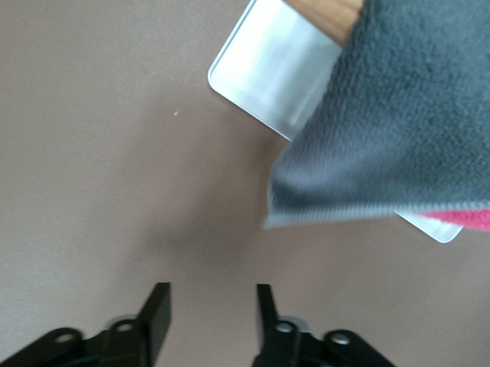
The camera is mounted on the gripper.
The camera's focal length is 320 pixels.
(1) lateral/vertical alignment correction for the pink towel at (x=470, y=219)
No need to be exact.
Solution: Move 4 inches to the right and 2 inches up to align with the pink towel.
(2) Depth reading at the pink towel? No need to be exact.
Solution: The camera is 5 inches from the pink towel.
